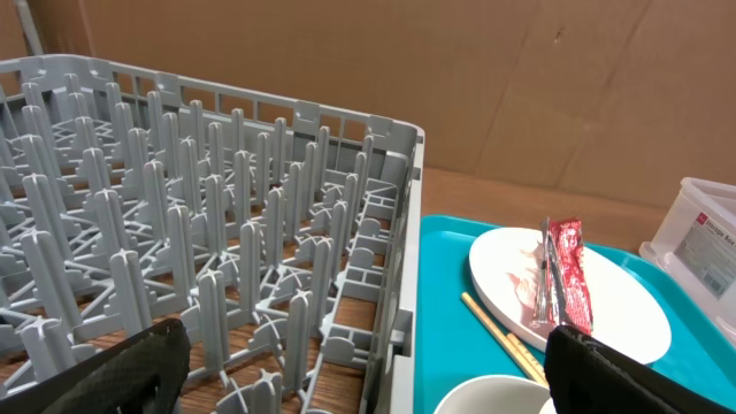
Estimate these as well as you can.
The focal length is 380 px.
find the forward offset of the chopstick at (522, 361) from the fingertips along the gripper's axis
Use m. A rough figure will do. Leave out the unit. 0.14
Relative to the hand, does the plate at (629, 320) fall on the left or right? right
How far back from the lens is the plate at (629, 320)? Use m. A rough figure will do. Leave out the unit. 0.35
to point at the chopstick at (522, 361) how must the gripper move in left right and up down
Use m. A rough figure will do. Leave out the unit. Positive means left and down. [-0.12, 0.17]
